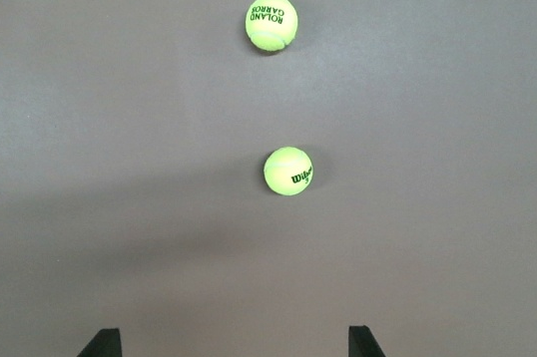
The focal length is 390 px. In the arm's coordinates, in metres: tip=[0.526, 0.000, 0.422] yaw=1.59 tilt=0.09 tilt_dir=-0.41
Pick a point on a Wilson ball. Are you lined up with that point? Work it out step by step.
Wilson ball: at (288, 171)
Where the gripper would land: (261, 176)
Error right in the picture ~ 0.038 m
Error up in the picture ~ 0.016 m
Picture right, in the arm's axes = (cos(yaw), sin(yaw)) = (cos(1.59), sin(1.59)) = (-0.019, 1.000)
Picture up, in the arm's axes = (-sin(yaw), cos(yaw)) = (-1.000, -0.019)
Move = error right * picture right + error up * picture up = 0.038 * (-0.019, 1.000) + 0.016 * (-1.000, -0.019) = (-0.017, 0.038) m
Target = tip + move = (0.526, 0.000) + (-0.017, 0.038) = (0.509, 0.038) m
Distance to move = sqrt((-0.017)**2 + 0.038**2) = 0.042 m
Lined up (within 0.02 m)? 0.042 >= 0.02, so no
